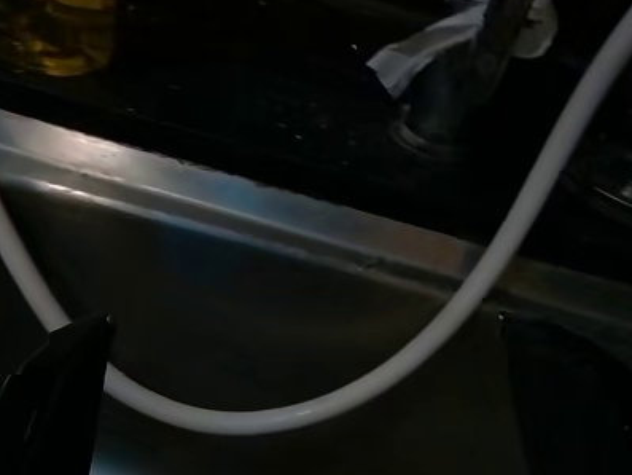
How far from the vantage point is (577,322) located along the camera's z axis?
0.308 meters

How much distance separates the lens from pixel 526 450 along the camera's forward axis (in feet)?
0.334

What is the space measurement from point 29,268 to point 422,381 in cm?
19.5

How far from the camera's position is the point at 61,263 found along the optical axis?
0.304 m

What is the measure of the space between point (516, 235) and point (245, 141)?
5.17 inches

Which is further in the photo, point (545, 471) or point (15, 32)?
point (15, 32)

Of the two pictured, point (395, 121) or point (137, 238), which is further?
point (395, 121)

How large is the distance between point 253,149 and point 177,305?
0.280 ft

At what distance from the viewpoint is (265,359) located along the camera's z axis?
330 millimetres

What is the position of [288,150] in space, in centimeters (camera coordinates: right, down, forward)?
(-1.4, -4.3, 31.7)

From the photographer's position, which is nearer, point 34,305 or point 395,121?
point 34,305

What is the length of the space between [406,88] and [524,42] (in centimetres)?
4.8

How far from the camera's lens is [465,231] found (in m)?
0.316

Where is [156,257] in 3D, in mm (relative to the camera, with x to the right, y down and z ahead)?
(-77, 9, 304)

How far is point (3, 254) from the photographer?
0.281m

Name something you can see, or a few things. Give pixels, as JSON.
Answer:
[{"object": "white cable", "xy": [269, 415]}]

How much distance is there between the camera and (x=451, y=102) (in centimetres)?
31.1

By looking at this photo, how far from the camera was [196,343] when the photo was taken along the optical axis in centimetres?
32.7
